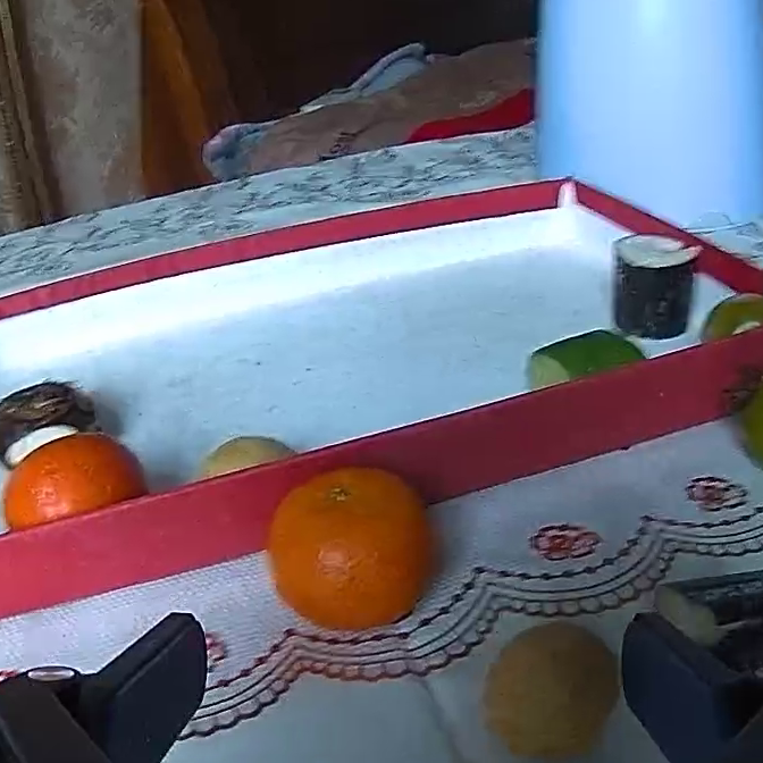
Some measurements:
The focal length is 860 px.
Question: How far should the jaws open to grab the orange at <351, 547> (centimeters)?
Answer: Best guess: 4.0 cm.

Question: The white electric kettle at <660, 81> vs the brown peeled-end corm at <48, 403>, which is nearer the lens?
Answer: Looks like the brown peeled-end corm.

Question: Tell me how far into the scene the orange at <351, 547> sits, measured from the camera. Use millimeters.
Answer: It's about 199 mm away.

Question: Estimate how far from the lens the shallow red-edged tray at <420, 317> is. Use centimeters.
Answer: Depth: 36.7 cm.

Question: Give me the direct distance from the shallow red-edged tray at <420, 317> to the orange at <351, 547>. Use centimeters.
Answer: I'd say 18.5 cm.

